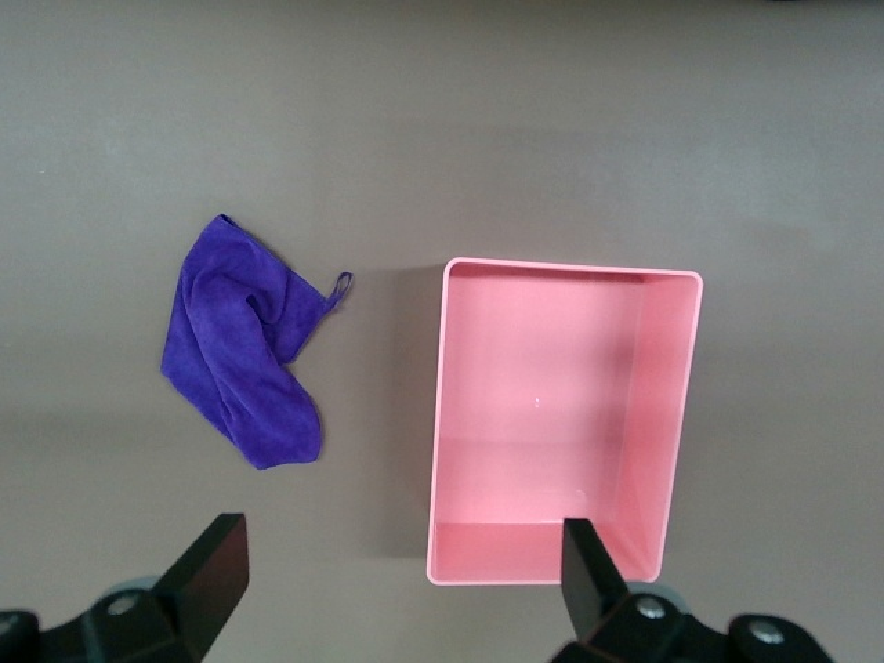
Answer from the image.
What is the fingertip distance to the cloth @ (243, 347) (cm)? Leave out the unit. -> 41.6
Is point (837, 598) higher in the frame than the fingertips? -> no
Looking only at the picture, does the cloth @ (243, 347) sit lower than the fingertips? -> no
